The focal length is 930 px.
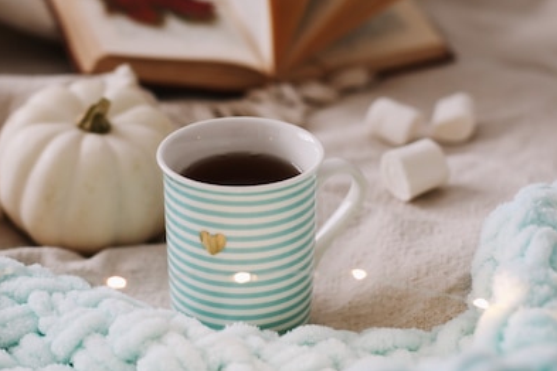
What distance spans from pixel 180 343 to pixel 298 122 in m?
0.47

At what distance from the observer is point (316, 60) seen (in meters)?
1.14

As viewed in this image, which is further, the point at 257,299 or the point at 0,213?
the point at 0,213

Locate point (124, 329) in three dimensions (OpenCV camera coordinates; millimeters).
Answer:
(-105, 98, 634)

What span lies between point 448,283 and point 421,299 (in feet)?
0.10

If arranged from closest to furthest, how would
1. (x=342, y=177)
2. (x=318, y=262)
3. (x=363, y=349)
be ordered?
1. (x=363, y=349)
2. (x=318, y=262)
3. (x=342, y=177)

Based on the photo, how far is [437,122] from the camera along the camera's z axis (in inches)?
40.3

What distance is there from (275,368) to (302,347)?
0.03 meters

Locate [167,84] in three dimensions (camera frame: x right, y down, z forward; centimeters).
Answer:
(-13, -12, 107)

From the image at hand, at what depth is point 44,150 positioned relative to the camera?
837mm

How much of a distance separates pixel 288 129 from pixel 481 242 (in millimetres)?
174

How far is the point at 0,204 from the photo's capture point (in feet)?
2.90

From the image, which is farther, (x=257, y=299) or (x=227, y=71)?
(x=227, y=71)

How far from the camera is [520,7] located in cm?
127

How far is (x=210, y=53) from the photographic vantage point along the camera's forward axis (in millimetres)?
1077

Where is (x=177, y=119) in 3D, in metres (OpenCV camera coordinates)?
(-0.11, -0.07, 1.02)

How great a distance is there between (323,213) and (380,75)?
0.33m

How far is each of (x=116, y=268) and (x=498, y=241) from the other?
1.07 feet

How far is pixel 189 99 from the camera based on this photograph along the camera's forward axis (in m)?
1.09

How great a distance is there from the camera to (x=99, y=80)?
956 millimetres

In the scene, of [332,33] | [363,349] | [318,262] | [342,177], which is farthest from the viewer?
[332,33]

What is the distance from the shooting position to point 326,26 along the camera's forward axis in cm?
110

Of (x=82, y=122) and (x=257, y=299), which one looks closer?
(x=257, y=299)
